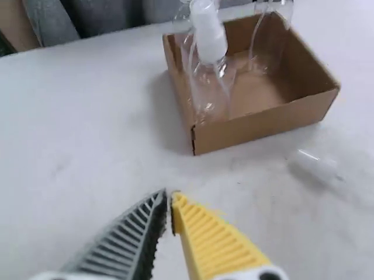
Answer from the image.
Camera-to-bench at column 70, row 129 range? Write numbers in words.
three hundred seventy-four millimetres
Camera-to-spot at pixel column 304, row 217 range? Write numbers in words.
two hundred eighty-one millimetres
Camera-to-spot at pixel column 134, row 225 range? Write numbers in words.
ninety-nine millimetres
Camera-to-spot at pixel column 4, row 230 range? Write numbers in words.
three hundred two millimetres
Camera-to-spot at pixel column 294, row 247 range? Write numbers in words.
two hundred sixty-six millimetres
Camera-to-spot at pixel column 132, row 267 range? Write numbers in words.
eighty-two millimetres
